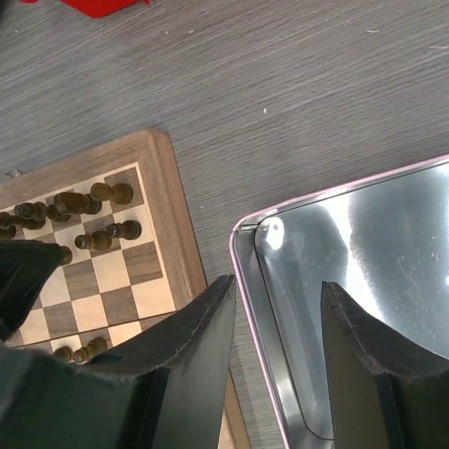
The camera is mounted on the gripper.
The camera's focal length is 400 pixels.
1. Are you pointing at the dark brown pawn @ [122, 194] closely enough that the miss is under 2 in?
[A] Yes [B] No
B
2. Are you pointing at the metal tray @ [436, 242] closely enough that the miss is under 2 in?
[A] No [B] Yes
A
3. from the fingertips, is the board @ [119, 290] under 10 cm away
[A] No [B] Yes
A
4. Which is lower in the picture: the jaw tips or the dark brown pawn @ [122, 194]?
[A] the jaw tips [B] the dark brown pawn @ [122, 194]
A
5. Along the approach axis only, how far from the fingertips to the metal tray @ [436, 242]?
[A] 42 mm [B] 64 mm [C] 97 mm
C
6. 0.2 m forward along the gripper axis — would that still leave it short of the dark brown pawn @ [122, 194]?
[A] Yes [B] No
B
